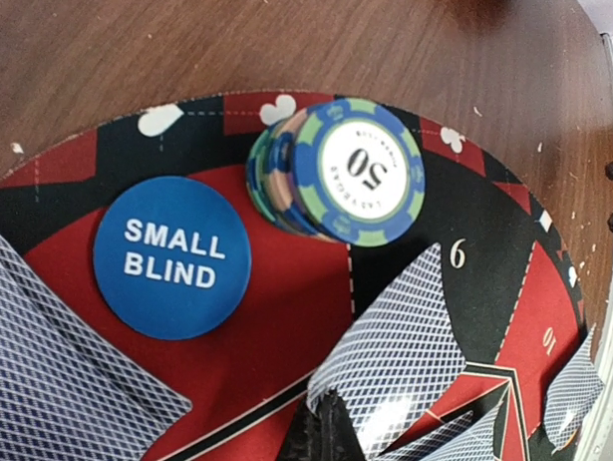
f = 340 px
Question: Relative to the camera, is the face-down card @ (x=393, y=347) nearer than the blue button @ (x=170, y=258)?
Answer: no

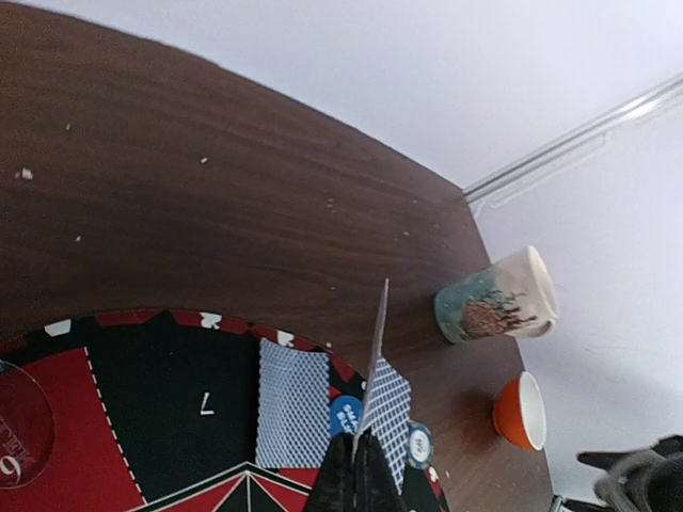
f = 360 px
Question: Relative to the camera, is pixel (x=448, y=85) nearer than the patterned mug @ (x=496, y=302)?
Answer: no

